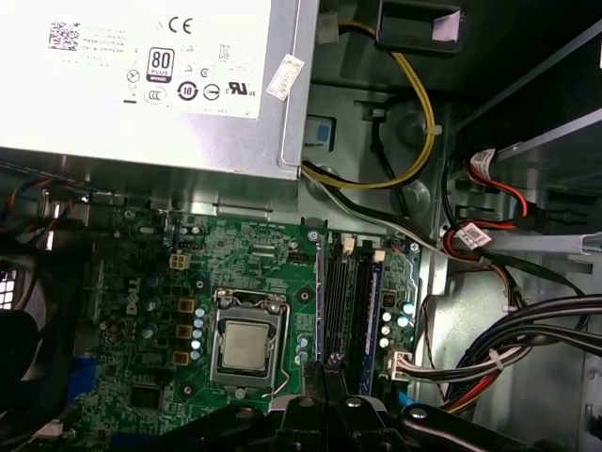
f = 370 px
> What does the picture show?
The inside of an open desktop computer, with a circuit board, a metal power supply and bundles of cables, and a black gripper at the bottom edge.
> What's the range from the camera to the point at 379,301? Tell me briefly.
Maybe 25.1 cm.
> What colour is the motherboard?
Green.
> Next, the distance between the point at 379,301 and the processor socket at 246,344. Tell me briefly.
Just about 9.6 cm.
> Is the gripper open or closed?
The gripper looks closed.
